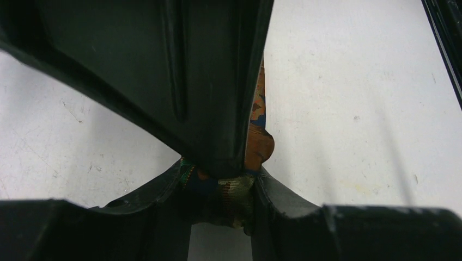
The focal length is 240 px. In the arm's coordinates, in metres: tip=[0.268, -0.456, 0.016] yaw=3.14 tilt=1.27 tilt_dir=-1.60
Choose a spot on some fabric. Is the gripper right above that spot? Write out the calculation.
Fabric: pixel (217, 199)
Where the gripper would land: (221, 160)
Offset right in the picture ≈ -0.004 m
Offset up in the picture ≈ -0.029 m
Picture right, in the arm's axes = (cos(yaw), sin(yaw)) = (cos(3.14), sin(3.14)) = (-1.000, 0.002)
Picture up, in the arm's axes = (-sin(yaw), cos(yaw)) = (-0.002, -1.000)
Move = offset right * picture right + offset up * picture up = -0.004 * (-1.000, 0.002) + (-0.029) * (-0.002, -1.000) = (0.004, 0.029) m
Goal = tip + move = (0.268, -0.456) + (0.004, 0.029) = (0.272, -0.427) m
Length of the move = sqrt(0.004^2 + 0.029^2) = 0.029 m
Lined up (within 0.02 m)? 0.029 >= 0.02, so no
